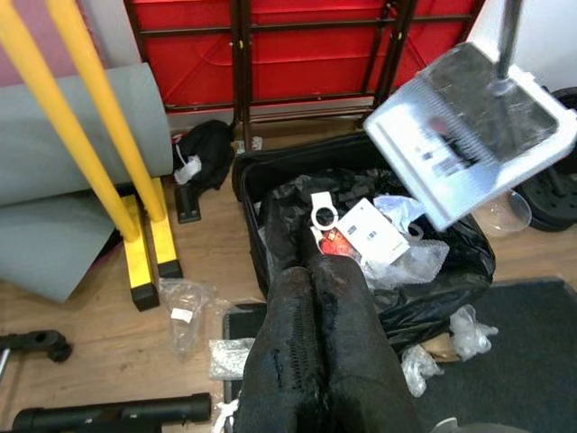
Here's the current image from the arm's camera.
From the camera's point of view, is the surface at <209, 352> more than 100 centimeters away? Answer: Nope
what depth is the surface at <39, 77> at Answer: 55.2 centimeters
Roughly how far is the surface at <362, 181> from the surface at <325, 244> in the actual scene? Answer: 17.3 centimeters
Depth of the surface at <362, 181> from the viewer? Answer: 86.3 centimeters
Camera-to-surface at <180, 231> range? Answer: 102.5 centimeters
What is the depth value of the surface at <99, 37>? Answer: 84.6 centimeters
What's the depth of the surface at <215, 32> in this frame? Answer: 83.8 centimeters
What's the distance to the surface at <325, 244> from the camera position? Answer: 85.0 centimeters
